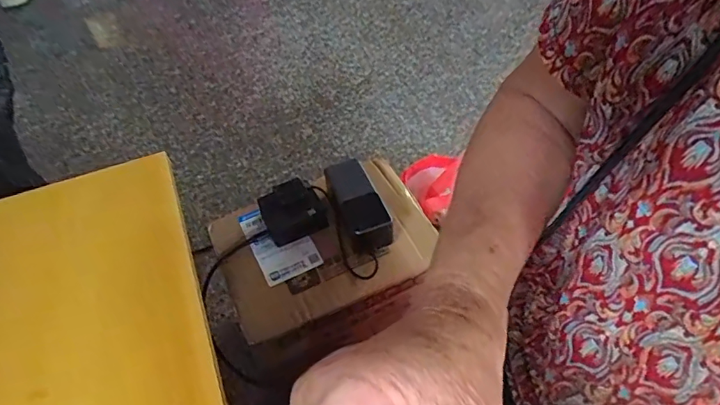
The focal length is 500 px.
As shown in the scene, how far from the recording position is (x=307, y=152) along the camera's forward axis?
1147mm

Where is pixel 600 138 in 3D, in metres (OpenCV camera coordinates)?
(0.136, -0.036, 0.284)

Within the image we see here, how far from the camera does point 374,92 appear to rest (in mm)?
1270

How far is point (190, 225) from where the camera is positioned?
1.049 meters

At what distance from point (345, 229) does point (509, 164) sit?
1.193 feet

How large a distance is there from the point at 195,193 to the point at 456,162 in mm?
582

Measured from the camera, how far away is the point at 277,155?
1147mm

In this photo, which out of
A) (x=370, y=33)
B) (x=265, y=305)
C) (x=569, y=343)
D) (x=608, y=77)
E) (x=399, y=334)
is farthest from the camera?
(x=370, y=33)

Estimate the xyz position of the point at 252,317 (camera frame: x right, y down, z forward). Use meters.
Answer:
(-0.130, 0.139, 0.607)

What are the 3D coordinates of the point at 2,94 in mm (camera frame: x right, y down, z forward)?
(-319, -96, 448)

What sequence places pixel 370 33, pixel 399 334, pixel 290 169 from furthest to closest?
pixel 370 33 → pixel 290 169 → pixel 399 334

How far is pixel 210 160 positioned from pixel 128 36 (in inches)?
27.75

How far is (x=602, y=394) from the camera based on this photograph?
29.4 cm

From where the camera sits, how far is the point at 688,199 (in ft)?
0.724

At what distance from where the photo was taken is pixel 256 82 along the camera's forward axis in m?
1.302

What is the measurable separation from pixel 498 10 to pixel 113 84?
3.631ft

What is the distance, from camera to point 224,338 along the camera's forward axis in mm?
590

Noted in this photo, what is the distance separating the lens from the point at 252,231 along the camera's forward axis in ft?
2.296

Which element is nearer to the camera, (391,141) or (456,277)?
(456,277)

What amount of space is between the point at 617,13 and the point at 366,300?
1.525 ft

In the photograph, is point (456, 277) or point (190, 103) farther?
point (190, 103)

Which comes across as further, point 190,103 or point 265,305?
point 190,103

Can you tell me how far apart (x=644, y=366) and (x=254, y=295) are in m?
0.458
